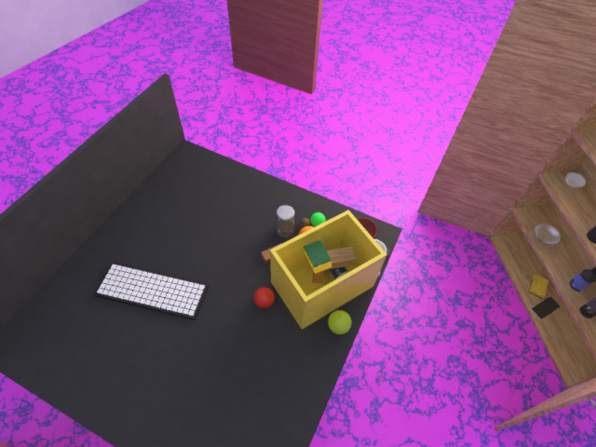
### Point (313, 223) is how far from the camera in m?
around 1.54 m

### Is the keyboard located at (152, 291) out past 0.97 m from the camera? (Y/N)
Y

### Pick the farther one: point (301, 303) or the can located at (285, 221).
the can located at (285, 221)

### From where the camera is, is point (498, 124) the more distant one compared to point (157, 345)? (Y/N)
Y

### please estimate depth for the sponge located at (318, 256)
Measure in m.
around 1.28 m

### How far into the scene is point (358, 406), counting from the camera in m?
around 1.84 m

